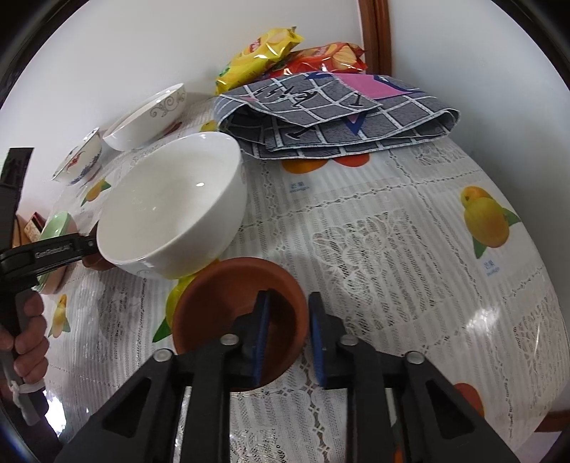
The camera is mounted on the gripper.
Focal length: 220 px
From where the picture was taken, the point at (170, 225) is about 165mm away.
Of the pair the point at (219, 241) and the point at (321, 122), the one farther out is the point at (321, 122).
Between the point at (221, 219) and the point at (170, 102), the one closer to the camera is the point at (221, 219).
